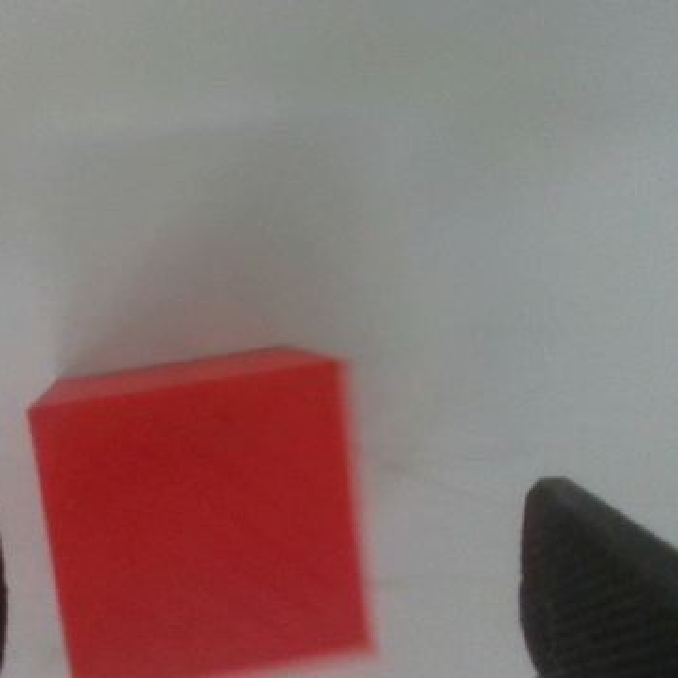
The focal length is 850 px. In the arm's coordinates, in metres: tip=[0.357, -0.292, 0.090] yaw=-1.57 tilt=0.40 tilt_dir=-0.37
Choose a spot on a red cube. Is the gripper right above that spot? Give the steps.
Red cube: pixel (198, 509)
Where the gripper would land: (249, 508)
Gap right in the image ≈ -0.009 m
Gap up in the image ≈ 0.000 m
Image right, in the arm's axes = (cos(yaw), sin(yaw)) = (cos(-1.57), sin(-1.57)) = (0.001, -1.000)
Image up, in the arm's axes = (-sin(yaw), cos(yaw)) = (1.000, 0.001)
Move = gap right × image right + gap up × image up = -0.009 × (0.001, -1.000) + 0.000 × (1.000, 0.001) = (0.000, 0.009) m
New position = tip + move = (0.357, -0.292) + (0.000, 0.009) = (0.357, -0.283) m
Length of the move = √(0.000² + 0.009²) = 0.009 m
Lined up (within 0.02 m)? 0.009 < 0.02, so yes
